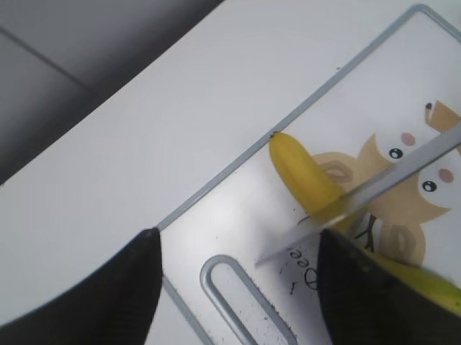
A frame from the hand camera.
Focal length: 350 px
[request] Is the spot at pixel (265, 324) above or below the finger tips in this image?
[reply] below
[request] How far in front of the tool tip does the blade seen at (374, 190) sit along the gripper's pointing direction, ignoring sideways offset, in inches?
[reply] about 6.7in
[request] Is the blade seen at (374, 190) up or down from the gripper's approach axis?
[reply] down
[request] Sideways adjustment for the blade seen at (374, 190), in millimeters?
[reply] right 116mm
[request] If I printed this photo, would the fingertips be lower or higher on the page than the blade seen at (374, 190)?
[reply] lower
